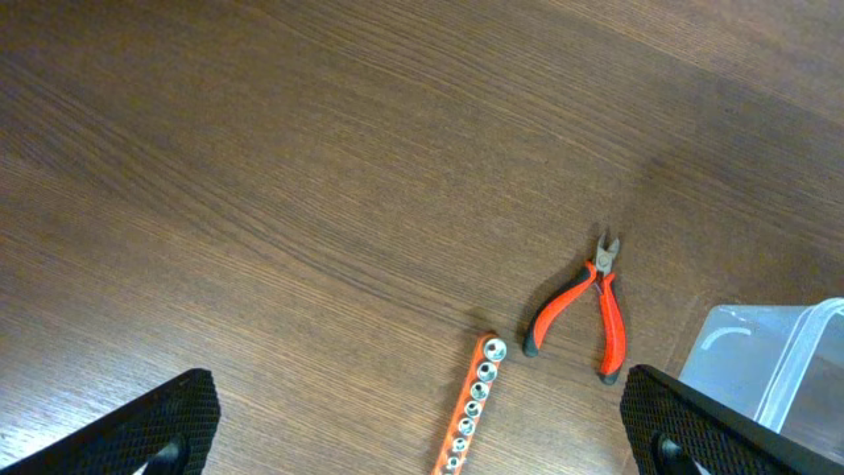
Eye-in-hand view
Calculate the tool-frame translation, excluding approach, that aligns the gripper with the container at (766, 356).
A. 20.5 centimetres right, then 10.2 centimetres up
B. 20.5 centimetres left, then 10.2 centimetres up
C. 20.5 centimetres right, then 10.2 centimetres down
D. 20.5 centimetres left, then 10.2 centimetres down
C
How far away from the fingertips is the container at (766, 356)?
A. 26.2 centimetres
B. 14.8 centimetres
A
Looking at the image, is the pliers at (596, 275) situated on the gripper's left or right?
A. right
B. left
A
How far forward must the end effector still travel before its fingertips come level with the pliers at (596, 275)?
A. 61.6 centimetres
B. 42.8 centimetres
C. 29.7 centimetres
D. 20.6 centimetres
D
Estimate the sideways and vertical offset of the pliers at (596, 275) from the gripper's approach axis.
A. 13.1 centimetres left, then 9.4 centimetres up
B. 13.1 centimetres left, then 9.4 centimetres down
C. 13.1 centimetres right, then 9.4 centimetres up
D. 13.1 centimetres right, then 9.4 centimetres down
D
